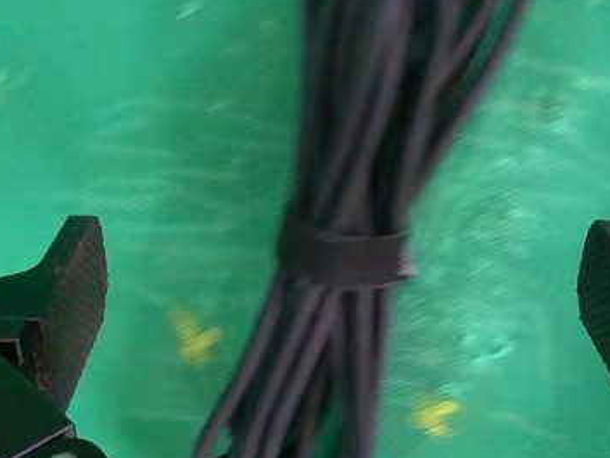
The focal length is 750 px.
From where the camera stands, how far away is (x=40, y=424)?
9.4 cm

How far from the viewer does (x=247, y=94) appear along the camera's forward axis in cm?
17.2

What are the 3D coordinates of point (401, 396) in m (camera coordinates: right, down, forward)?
(0.024, 0.042, 0.192)

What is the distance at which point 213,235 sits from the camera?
0.600 ft

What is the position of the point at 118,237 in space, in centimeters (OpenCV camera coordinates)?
(-4.6, 0.2, 18.4)

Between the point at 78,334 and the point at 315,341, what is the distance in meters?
0.053

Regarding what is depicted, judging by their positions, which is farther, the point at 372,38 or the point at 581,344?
the point at 581,344

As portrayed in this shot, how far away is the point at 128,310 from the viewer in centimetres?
18.9

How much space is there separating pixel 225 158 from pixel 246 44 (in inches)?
1.06

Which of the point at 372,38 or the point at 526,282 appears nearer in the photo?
the point at 372,38

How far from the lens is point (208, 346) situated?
191 millimetres

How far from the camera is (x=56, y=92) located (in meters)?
0.175

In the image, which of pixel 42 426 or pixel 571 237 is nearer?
pixel 42 426

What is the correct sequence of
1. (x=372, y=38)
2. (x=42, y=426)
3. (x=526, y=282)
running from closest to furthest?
1. (x=42, y=426)
2. (x=372, y=38)
3. (x=526, y=282)

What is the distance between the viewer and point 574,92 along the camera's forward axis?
16.8 cm

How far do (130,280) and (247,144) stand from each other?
0.150ft

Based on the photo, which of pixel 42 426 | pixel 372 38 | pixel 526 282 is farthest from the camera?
pixel 526 282

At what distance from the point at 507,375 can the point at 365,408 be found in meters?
0.039

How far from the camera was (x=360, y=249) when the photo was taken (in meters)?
0.161

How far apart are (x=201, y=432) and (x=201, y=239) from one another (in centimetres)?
4.9

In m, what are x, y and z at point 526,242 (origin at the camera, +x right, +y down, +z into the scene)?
(0.052, 0.003, 0.179)

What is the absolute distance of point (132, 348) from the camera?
0.192 m

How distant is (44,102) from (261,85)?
0.052 meters
